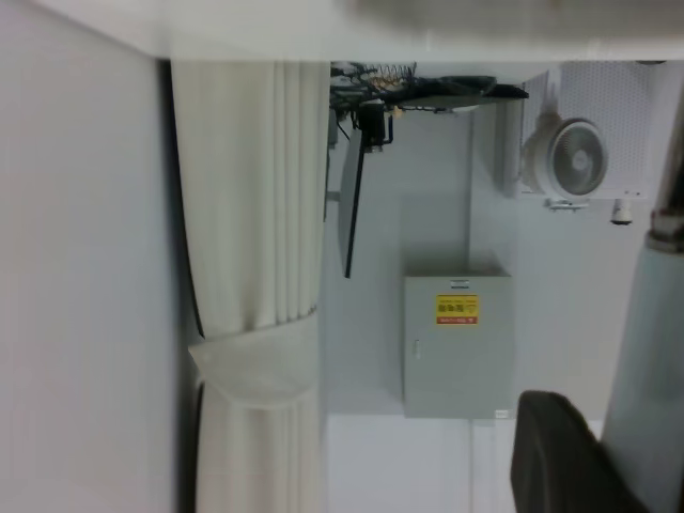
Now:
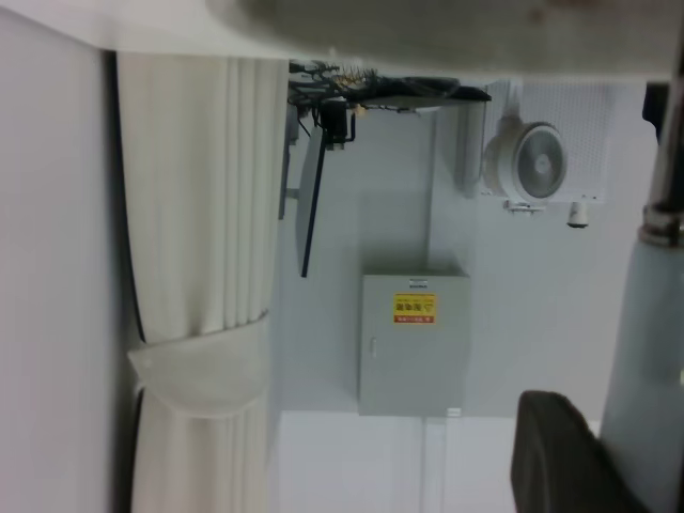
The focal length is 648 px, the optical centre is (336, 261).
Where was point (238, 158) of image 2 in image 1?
[286, 159]
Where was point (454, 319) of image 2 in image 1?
[498, 319]
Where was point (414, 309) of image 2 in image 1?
[456, 310]
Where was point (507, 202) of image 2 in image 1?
[547, 200]
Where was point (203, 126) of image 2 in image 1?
[253, 130]
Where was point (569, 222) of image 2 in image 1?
[612, 220]
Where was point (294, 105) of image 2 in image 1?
[333, 109]
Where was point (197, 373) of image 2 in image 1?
[252, 366]
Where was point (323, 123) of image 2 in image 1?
[361, 126]
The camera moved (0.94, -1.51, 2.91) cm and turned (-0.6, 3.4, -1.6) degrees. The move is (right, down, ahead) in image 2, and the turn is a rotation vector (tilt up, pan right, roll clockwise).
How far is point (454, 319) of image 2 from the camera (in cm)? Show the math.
Match in image 1: (498, 319)
Lens distortion: small
Without the rotation = (498, 319) rotated by (0.6, -3.4, 1.6) degrees = (456, 315)
Parallax in y = 315 - 319 = -4 px, too small to triangulate
Estimated depth: about 349.3 cm
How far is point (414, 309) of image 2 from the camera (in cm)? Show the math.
Match in image 1: (456, 310)
Lens distortion: small
Without the rotation = (456, 310) rotated by (0.6, -3.4, 1.6) degrees = (415, 306)
Parallax in y = 306 - 309 = -3 px, too small to triangulate
Estimated depth: about 349.9 cm
